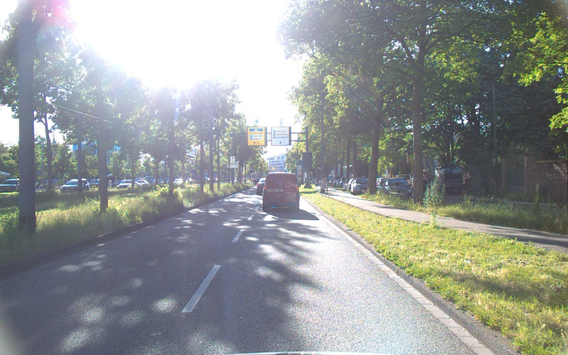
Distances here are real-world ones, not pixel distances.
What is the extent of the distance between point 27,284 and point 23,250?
64.5 inches

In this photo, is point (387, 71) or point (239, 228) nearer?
point (239, 228)

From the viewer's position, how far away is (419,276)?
7060mm

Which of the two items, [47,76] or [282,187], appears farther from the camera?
[47,76]

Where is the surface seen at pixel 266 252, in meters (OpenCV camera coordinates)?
(-0.46, 1.54, 9.85)

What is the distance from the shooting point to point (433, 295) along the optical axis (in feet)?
20.6

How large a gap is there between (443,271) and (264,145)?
58.7m

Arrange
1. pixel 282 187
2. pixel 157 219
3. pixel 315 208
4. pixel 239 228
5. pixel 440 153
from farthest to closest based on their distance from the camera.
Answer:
pixel 440 153 → pixel 315 208 → pixel 282 187 → pixel 157 219 → pixel 239 228

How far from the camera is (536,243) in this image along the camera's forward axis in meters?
9.16

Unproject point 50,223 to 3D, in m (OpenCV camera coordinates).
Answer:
(-6.03, 1.18, 12.08)

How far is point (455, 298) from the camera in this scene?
574 centimetres

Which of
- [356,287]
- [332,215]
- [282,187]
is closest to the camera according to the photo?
[356,287]

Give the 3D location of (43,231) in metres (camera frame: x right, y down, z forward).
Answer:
(-5.79, 1.27, 11.27)

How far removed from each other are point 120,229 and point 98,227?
851 millimetres

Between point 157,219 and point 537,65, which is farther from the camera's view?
point 537,65

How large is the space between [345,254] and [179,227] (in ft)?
23.1

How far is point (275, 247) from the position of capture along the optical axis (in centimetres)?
1062

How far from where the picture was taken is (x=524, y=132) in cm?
4436

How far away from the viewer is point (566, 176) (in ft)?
94.8

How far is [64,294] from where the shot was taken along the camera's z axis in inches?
248

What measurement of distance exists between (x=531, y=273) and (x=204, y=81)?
21850mm

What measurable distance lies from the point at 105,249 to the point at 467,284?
24.4 ft

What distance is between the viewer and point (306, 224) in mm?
15993
